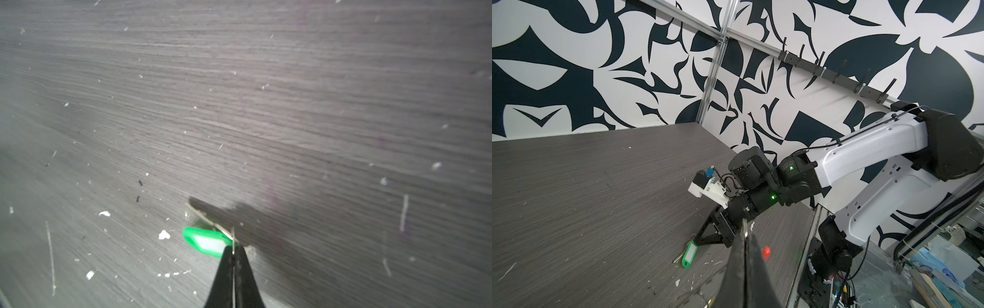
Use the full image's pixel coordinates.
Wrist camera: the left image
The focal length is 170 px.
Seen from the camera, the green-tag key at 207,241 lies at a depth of 0.11 m.
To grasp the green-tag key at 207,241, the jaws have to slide left.
